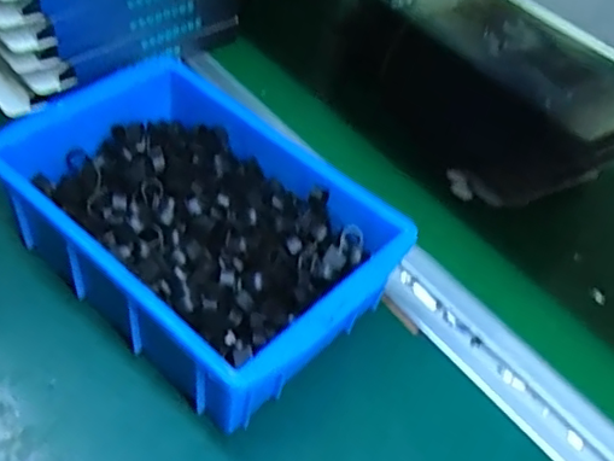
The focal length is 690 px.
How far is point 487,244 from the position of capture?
48.5 centimetres

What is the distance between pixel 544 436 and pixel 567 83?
0.764 feet

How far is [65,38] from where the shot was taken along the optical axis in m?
0.467

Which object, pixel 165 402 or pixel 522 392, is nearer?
pixel 165 402

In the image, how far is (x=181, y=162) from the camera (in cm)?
40.6

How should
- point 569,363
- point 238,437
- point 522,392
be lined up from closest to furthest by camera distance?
1. point 238,437
2. point 522,392
3. point 569,363

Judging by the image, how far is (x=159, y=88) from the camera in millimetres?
446

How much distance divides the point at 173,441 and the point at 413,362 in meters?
0.138

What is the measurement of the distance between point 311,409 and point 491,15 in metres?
0.332

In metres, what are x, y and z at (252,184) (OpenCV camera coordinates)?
(-0.031, -0.026, 0.394)

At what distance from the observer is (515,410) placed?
0.376 metres

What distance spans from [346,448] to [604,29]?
0.724 feet

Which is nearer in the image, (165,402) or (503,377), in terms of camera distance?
(165,402)

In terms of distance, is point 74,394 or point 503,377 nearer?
point 74,394

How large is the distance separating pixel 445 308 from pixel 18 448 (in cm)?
24.5

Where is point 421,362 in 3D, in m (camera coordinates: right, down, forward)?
(0.064, 0.074, 0.388)

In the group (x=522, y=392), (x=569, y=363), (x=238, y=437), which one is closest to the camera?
(x=238, y=437)

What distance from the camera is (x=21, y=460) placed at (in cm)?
31.7

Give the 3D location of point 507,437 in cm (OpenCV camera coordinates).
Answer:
(10.4, 10.7, 36.3)

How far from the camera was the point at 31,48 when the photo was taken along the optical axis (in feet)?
1.521

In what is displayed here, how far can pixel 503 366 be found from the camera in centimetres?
39.7

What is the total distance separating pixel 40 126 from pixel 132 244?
0.338 ft

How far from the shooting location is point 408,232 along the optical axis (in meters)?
0.358
